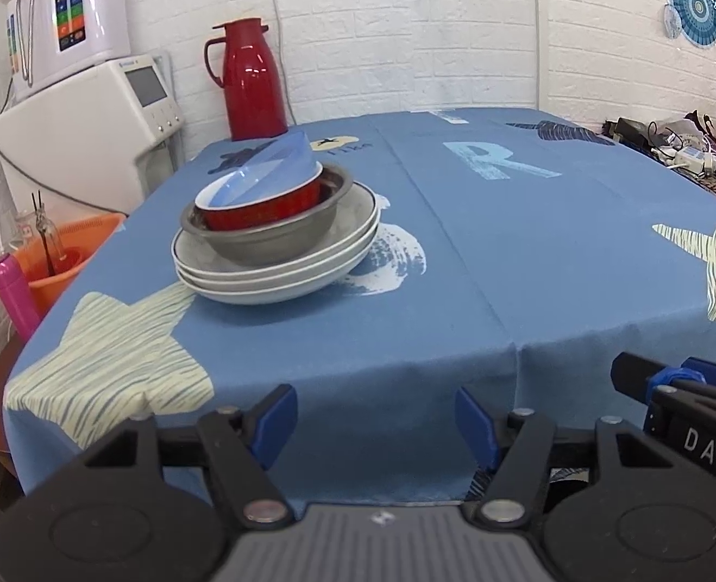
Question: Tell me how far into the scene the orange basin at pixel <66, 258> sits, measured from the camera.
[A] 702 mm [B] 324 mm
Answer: A

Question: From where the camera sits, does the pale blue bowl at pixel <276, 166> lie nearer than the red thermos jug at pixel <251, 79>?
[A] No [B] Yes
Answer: B

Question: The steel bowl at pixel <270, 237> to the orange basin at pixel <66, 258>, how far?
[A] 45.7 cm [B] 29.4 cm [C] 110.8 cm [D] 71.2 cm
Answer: D

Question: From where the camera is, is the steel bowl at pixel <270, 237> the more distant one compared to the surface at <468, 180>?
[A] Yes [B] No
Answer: B

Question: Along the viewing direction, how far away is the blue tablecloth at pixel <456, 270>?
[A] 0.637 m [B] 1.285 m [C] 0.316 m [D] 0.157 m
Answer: C

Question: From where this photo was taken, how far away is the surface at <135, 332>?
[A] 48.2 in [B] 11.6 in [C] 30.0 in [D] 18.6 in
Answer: B

